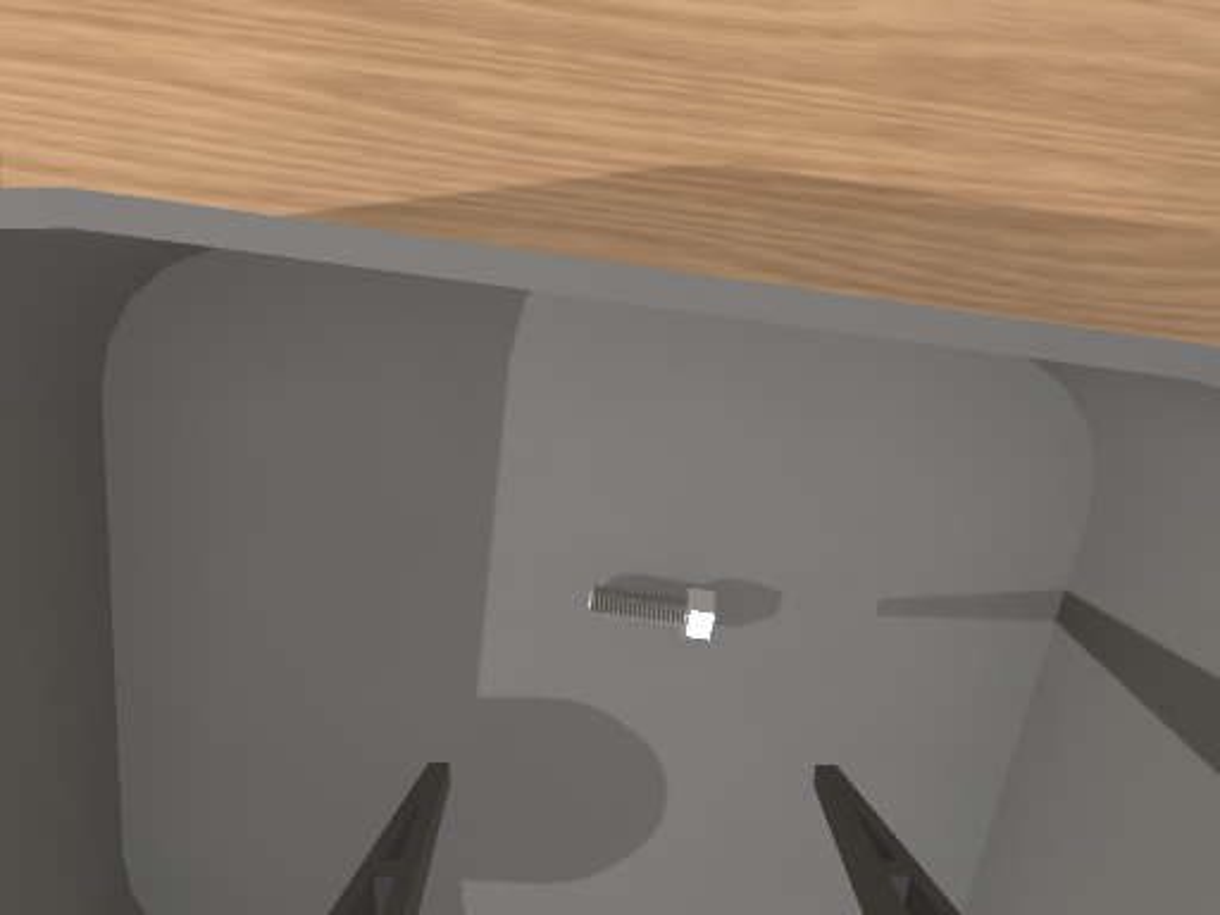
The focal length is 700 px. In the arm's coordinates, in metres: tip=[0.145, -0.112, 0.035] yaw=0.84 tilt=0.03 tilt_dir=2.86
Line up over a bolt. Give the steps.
Bolt: at (658, 608)
Spot straight below the gripper: (623, 618)
Offset right in the picture ≈ 0.009 m
Offset up in the picture ≈ 0.008 m
Picture right, in the arm's axes = (cos(yaw), sin(yaw)) = (cos(0.84), sin(0.84)) = (0.667, 0.745)
Picture up, in the arm's axes = (-sin(yaw), cos(yaw)) = (-0.745, 0.667)
Move = offset right * picture right + offset up * picture up = 0.009 * (0.667, 0.745) + 0.008 * (-0.745, 0.667) = (0.000, 0.012) m
Goal = tip + move = (0.145, -0.112) + (0.000, 0.012) = (0.145, -0.100) m
Distance to move = sqrt(0.000^2 + 0.012^2) = 0.012 m
Lined up to begin with (within 0.02 m)? 0.012 < 0.02, so yes
